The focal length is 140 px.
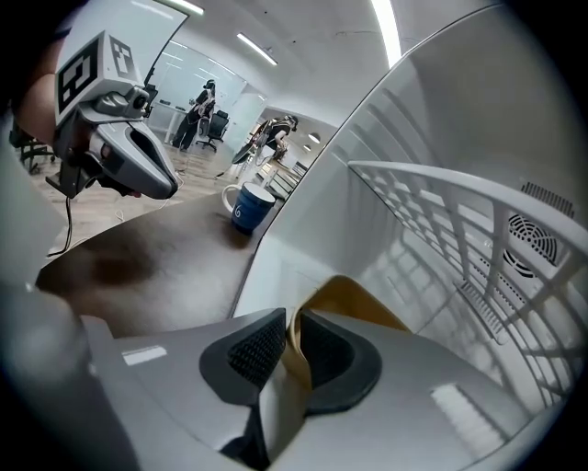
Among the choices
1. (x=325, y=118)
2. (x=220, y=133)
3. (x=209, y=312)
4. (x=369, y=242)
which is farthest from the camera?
(x=220, y=133)

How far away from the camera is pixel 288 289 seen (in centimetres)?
17.1

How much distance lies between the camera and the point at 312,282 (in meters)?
0.207

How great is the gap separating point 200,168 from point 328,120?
285.8 centimetres

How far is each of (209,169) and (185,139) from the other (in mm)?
1319

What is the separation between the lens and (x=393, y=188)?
118 millimetres

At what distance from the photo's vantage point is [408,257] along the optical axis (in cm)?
19.5

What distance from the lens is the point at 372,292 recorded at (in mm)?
222

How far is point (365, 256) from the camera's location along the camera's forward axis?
243 millimetres

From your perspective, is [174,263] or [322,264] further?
[322,264]

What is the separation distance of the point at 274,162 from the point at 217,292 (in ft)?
7.989

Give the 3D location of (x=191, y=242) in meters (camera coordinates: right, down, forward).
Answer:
(-0.164, 0.010, 0.193)

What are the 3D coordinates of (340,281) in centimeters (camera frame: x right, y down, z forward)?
(5.0, 4.9, 14.2)

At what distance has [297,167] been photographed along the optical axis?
269.7 centimetres

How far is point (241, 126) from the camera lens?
375.4 centimetres

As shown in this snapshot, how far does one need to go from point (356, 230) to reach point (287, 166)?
8.712 ft

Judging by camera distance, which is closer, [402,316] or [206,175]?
[402,316]

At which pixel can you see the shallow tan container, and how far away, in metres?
(357, 297), 0.141 metres
